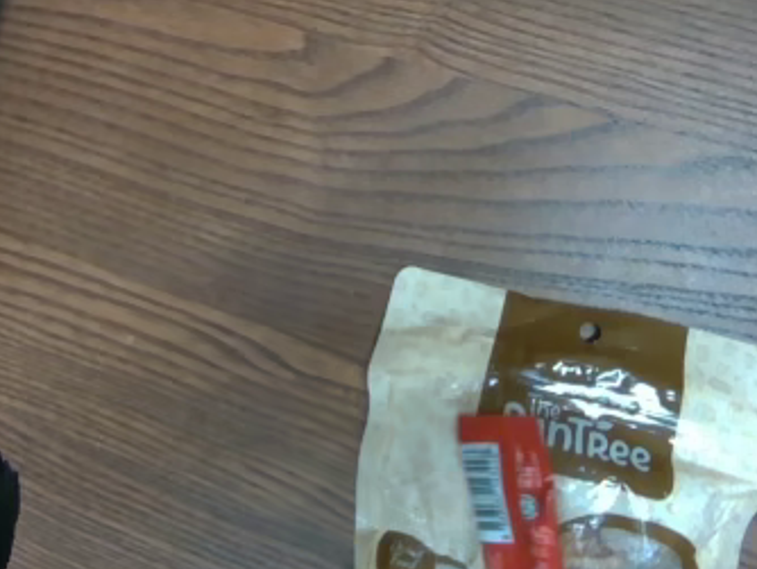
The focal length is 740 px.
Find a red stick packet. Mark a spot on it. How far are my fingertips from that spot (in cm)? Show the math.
Where the fingertips would meet: pixel (386, 489), depth ≈ 9.5 cm
Red stick packet: pixel (504, 449), depth ≈ 27.4 cm
Ahead = object depth - fingertip depth = 27.4 - 9.5 = 17.9 cm
Right of the fingertips ≈ 4.2 cm
Down from the fingertips ≈ 4.9 cm
Straight-line distance = sqrt(ahead^2 + right^2 + down^2) = sqrt(17.9^2 + 4.2^2 + 4.9^2) = 19.0 cm
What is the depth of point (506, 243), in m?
0.293
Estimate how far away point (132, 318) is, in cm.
31.3
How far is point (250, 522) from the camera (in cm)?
29.7
